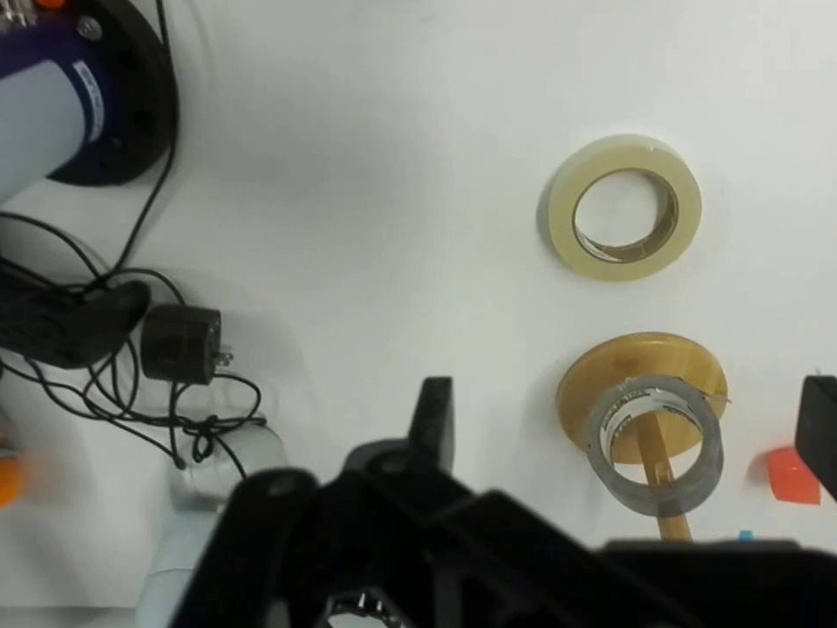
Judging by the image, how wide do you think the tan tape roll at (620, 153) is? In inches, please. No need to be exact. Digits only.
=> 5
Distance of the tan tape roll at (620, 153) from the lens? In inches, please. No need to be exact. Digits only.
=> 18
